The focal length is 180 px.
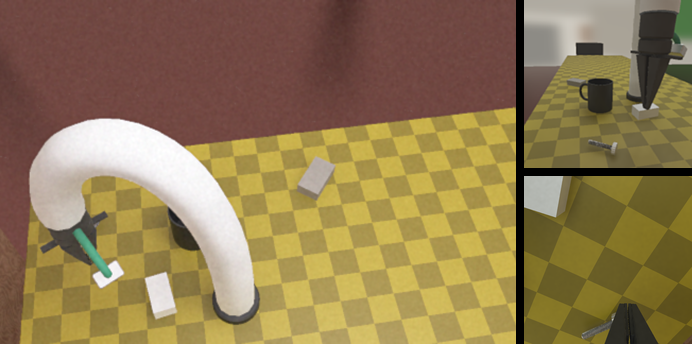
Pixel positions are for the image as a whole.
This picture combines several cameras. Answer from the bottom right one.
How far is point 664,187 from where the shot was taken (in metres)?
0.178

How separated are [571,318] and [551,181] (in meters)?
0.189

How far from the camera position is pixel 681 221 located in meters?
0.191

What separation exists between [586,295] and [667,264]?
0.114 m

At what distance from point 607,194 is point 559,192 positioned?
51 mm

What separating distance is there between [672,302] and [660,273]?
5.0cm

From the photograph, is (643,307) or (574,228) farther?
(643,307)

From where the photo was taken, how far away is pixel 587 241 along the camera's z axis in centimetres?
20.8

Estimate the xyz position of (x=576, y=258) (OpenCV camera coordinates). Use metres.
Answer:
(-0.038, -0.001, 0.220)

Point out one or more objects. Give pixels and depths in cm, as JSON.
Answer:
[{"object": "bolt", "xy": [598, 329], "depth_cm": 25.0}]

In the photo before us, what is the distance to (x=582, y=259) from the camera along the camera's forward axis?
0.720 feet

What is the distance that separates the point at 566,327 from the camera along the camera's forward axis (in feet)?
0.895

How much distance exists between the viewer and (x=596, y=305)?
0.819ft

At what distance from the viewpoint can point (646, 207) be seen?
0.188 metres

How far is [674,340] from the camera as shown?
271 millimetres

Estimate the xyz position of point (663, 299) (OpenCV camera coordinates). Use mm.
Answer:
(75, 53, 238)

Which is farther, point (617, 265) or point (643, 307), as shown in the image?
point (643, 307)
